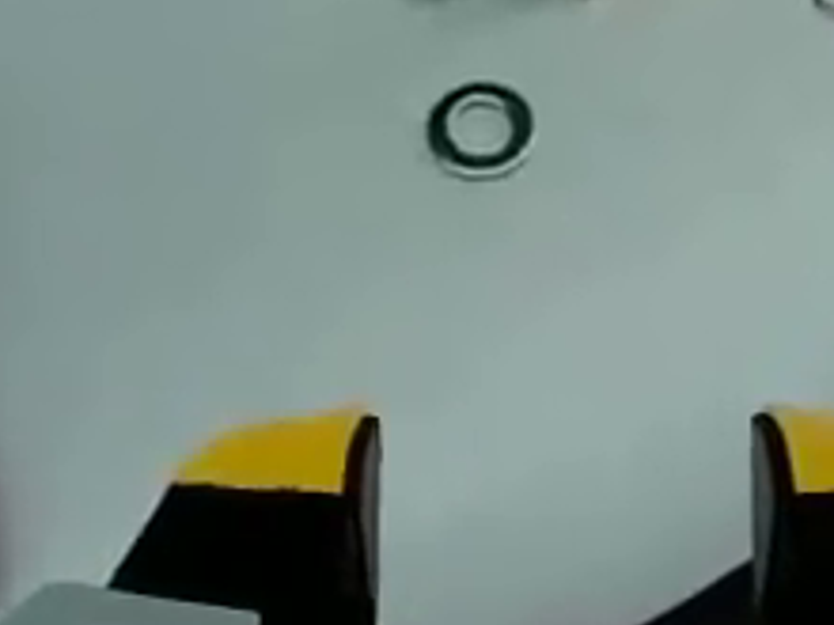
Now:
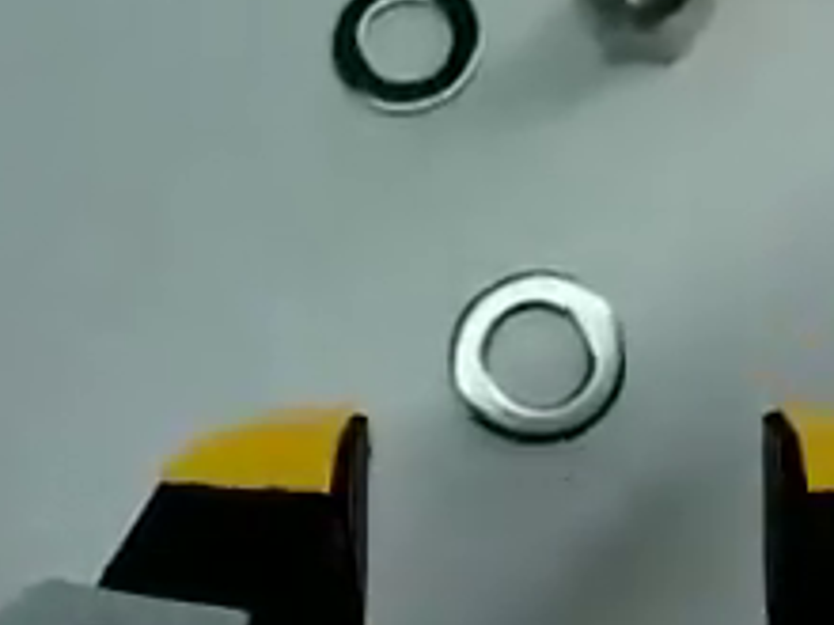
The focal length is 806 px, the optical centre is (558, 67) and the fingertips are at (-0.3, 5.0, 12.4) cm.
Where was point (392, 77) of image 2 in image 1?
out of view
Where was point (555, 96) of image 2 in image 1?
[517, 3]
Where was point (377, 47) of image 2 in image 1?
out of view
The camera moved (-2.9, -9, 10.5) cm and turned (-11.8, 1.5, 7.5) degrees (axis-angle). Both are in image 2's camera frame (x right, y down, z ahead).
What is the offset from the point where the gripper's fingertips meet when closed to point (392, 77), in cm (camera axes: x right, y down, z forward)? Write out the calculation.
Match in image 1: out of view, so can't triangulate
Depth by eye ≈ 18.5 cm
Right of the camera = (x - centre x) × depth / focal length = (392 - 558) × 18.5 / 806 = -3.8 cm
Down from the camera = (y - centre y) × depth / focal length = (77 - 67) × 18.5 / 806 = 0.2 cm
From the fingertips = (right, down, depth) - fingertips = (-3.8, 0.2, 18.5) - (-0.3, 5.0, 12.4) = (-3.5, -4.8, 6.1) cm
If I closed now, would that point be between the fingertips? no
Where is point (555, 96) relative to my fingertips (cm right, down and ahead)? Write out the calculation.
Match in image 1: (517, 3)
Lens distortion: small
Corrected for the turn = (517, 3) rotated by (11.8, -1.5, -7.5) degrees = (474, -161)
Parallax in y = -161 - 96 = -257 px
Pixels from centre = -161 - 67 = -228 px
Depth = (focal length × move down - pixels from centre × move ahead) / parallax = (806 × (-9) - (-228) × 10.5) / (-257) = (-7254 - (-2394)) / (-257) = -4860 / (-257) = 18.9 cm
Right of the camera = (x - centre x) × depth / focal length = (555 - 558) × 18.9 / 806 = -0.1 cm
Down from the camera = (y - centre y) × depth / focal length = (96 - 67) × 18.9 / 806 = 0.7 cm
From the fingertips = (right, down, depth) - fingertips = (-0.1, 0.7, 18.9) - (-0.3, 5.0, 12.4) = (0.2, -4.3, 6.5) cm
If I closed now, would that point be between the fingertips? no
